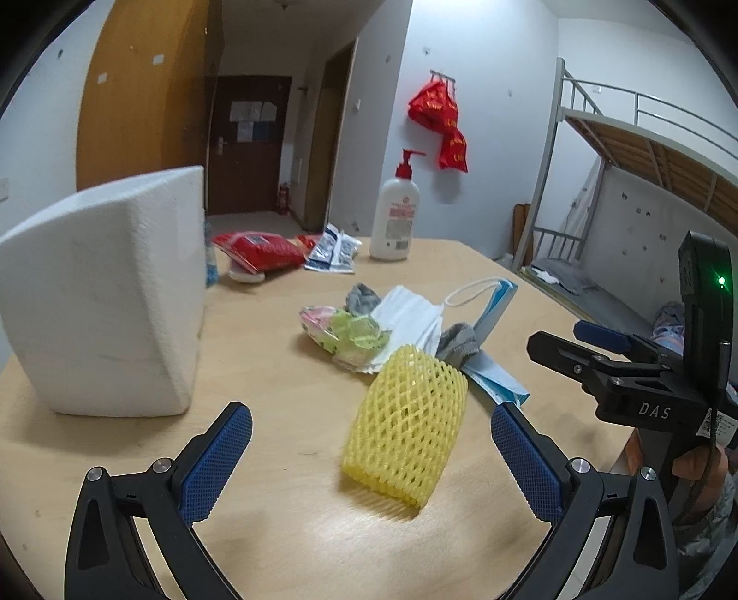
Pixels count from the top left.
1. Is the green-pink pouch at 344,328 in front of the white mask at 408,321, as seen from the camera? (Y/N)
Y.
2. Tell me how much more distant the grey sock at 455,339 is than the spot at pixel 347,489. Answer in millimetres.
104 mm.
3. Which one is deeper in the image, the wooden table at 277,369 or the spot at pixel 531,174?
The spot at pixel 531,174.
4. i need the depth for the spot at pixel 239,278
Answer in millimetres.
338 mm.
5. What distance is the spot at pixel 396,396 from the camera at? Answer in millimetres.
180 mm.
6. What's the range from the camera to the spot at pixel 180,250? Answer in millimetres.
179 mm.
